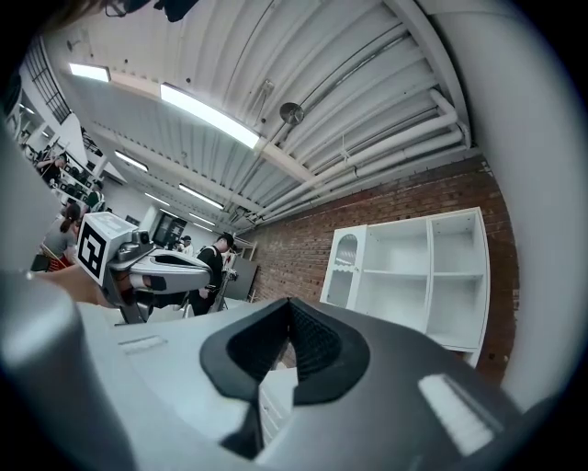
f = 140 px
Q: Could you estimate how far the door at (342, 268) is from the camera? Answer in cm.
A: It's roughly 95.3 centimeters from the lens.
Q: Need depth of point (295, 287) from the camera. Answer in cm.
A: Approximately 173.8 centimeters.
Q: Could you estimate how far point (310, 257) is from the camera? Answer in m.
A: 1.752 meters, roughly.
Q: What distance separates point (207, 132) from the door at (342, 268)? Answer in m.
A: About 2.458 meters.
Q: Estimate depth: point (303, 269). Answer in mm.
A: Looks like 1753 millimeters.
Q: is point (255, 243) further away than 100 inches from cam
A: yes
